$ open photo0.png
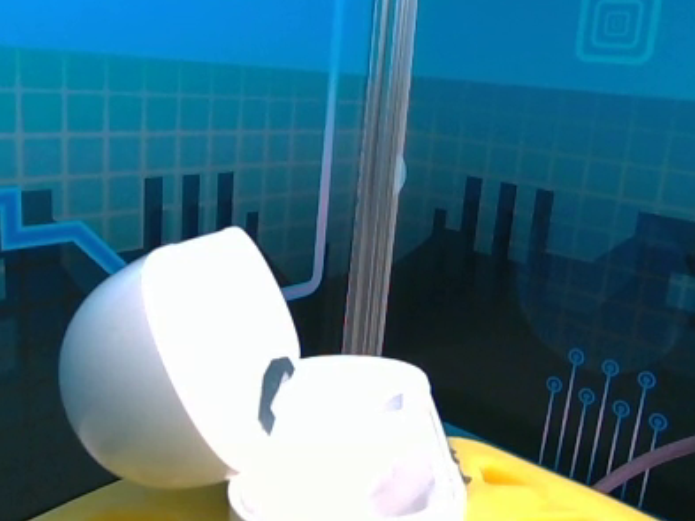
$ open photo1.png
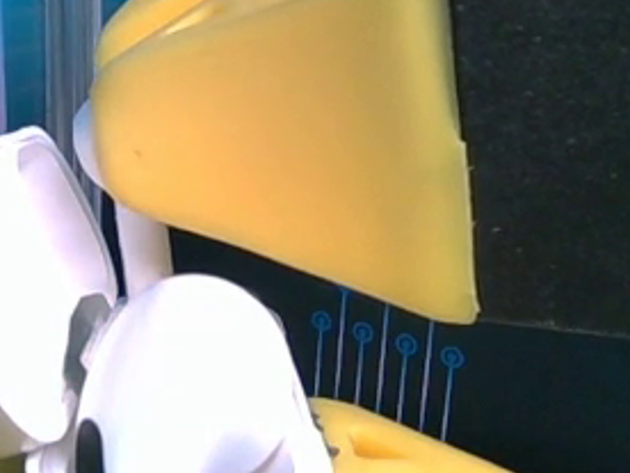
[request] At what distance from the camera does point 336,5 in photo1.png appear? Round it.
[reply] 7 cm
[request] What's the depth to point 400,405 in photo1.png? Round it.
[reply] 76 cm
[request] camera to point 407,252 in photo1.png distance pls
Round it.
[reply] 8 cm
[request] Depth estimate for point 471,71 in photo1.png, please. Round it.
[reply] 7 cm
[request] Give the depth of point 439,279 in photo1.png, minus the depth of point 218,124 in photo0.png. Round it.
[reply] -59 cm
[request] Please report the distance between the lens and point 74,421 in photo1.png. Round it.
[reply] 6 cm
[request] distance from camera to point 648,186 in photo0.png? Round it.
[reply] 67 cm
